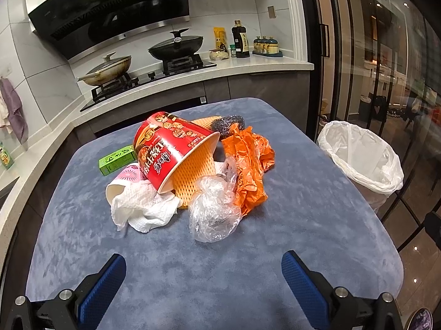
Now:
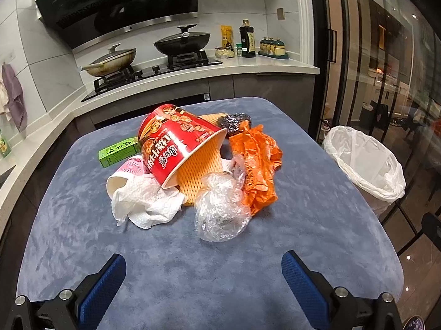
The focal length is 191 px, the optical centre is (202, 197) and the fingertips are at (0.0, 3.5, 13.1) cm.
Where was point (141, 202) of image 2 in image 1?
[138, 207]
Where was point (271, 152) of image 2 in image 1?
[263, 152]
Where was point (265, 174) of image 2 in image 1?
[255, 175]
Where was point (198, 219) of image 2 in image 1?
[192, 222]
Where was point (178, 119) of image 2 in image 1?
[170, 126]
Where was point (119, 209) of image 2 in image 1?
[118, 215]
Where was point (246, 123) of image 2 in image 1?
[236, 125]
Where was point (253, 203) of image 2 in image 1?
[244, 203]
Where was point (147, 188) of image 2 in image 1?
[144, 194]
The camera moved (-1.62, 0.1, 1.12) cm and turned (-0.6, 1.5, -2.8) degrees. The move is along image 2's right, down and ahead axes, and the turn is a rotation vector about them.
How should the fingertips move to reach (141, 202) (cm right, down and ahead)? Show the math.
In image 1: (138, 207)
Lens distortion: small
With the camera's turn undone = (138, 207) rotated by (0.6, -1.5, 2.8) degrees = (132, 202)
Disparity in x = 132 - 141 = -9 px, too small to triangulate
Estimated depth ~ 25.5 cm
Right of the camera ~ -8.4 cm
Down from the camera ~ 0.7 cm
From the fingertips = (right, down, depth) - fingertips = (-8.4, 0.7, 25.5) - (0.0, 3.5, 13.1) = (-8.4, -2.8, 12.4) cm
Between the fingers? no
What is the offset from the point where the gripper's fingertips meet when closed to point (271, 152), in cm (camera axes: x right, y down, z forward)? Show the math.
In image 1: (263, 152)
Lens distortion: too large to triangulate
Estimated depth ~ 31.4 cm
Right of the camera ~ 12.2 cm
Down from the camera ~ -7.9 cm
From the fingertips = (right, down, depth) - fingertips = (12.2, -7.9, 31.4) - (0.0, 3.5, 13.1) = (12.2, -11.4, 18.3) cm
Between the fingers? no
